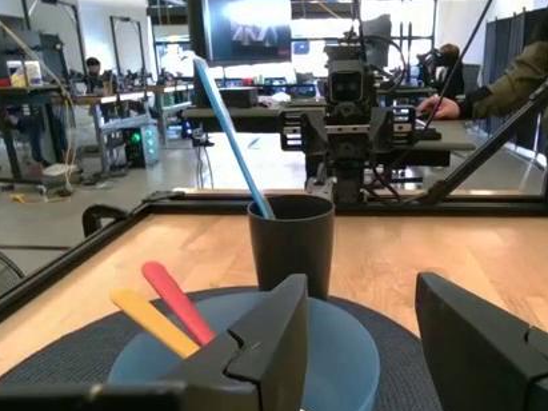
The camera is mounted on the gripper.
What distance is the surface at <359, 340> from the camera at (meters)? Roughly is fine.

0.30 meters.

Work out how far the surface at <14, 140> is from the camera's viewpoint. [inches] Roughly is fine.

179 inches.

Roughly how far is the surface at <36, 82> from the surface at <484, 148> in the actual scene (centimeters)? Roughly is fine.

460 centimeters.

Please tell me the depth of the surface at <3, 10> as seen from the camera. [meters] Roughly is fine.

4.95 meters.

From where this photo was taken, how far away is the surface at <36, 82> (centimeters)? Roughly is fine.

434 centimeters.

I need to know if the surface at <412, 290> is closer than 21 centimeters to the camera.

No.

